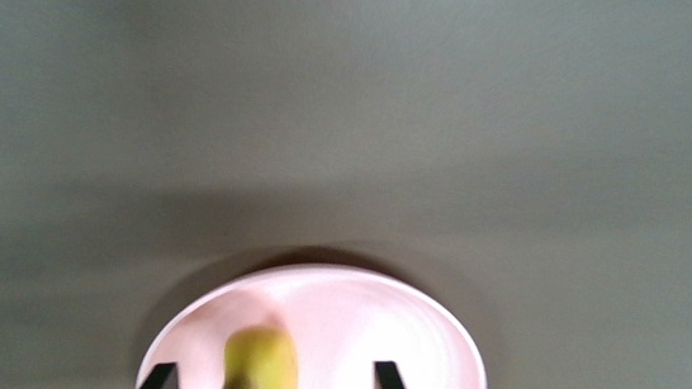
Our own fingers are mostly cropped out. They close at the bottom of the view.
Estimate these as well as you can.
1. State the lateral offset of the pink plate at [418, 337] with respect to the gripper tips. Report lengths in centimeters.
right 7.1 cm
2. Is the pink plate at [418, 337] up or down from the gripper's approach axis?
down
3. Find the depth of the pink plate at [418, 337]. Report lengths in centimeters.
approximately 26.5 cm
